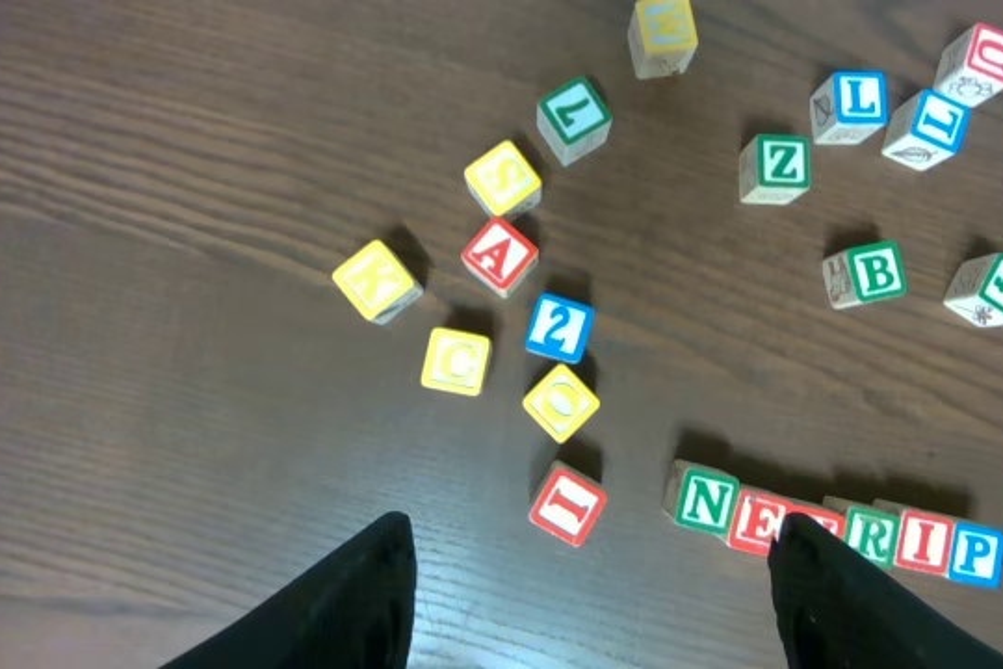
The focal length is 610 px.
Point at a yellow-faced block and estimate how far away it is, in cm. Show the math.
Location: (561, 402)
Endpoints: (540, 382), (582, 424)
Span in pixels = √((582 - 540)² + (424 - 382)²) = 59 px
True span ≈ 3.0 cm
Depth = focal length × true span / span in pixels = 610 × 3.0 / 59 = 31.0 cm
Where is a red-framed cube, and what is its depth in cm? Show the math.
Location: (500, 257)
Endpoints: (478, 236), (522, 276)
Span in pixels = √((522 - 478)² + (276 - 236)²) = 59 px
True span ≈ 3.0 cm
Depth = focal length × true span / span in pixels = 610 × 3.0 / 59 = 31.0 cm
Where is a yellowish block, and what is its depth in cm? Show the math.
Location: (504, 183)
Endpoints: (483, 155), (524, 210)
Span in pixels = √((524 - 483)² + (210 - 155)²) = 69 px
True span ≈ 3.5 cm
Depth = focal length × true span / span in pixels = 610 × 3.5 / 69 = 30.9 cm
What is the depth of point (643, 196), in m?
0.349
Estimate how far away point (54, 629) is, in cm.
30.4
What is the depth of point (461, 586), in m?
0.325
